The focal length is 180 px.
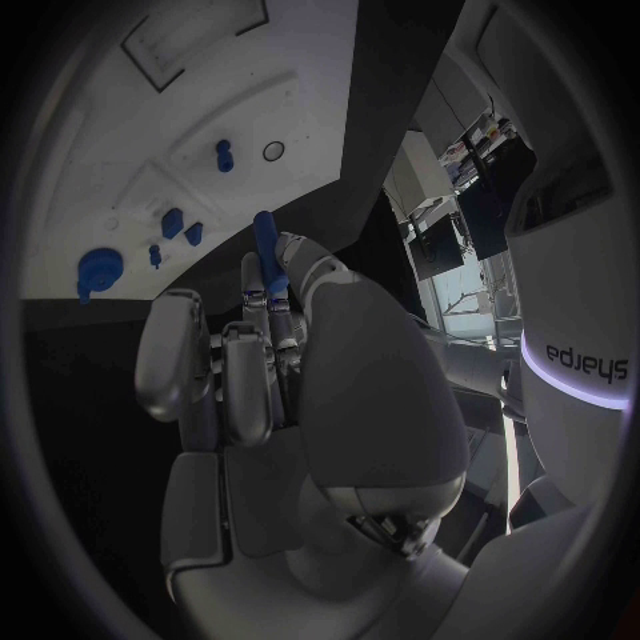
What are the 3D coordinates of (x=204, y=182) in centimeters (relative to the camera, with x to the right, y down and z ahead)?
(-10.7, -10.7, 13.4)

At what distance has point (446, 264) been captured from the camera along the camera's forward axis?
1.289m

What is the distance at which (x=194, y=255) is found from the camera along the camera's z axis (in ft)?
0.776

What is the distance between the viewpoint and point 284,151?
15.3 cm

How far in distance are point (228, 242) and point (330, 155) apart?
0.614 ft

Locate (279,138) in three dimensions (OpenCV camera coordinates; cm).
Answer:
(-3.4, -13.8, 13.5)

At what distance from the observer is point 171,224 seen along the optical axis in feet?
0.444

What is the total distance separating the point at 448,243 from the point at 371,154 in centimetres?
148.2

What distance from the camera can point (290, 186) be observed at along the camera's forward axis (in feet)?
0.699

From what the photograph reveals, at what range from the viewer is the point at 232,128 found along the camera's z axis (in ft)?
0.336

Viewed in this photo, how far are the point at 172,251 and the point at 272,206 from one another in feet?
0.501

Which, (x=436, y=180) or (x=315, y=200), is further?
(x=436, y=180)

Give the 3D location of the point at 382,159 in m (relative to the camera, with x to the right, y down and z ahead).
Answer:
(0.107, -0.208, 0.235)

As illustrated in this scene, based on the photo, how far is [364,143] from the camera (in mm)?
190

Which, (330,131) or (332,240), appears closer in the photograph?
(330,131)

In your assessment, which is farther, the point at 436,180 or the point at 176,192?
the point at 436,180

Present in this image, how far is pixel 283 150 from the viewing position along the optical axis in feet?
0.487

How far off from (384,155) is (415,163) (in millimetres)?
1371

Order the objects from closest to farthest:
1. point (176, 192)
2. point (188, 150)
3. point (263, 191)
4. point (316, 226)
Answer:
point (188, 150)
point (176, 192)
point (263, 191)
point (316, 226)

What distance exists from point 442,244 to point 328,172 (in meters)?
1.558

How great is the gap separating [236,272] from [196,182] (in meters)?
0.272

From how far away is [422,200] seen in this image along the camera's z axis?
1.171 metres

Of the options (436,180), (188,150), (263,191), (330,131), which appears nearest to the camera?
(188,150)
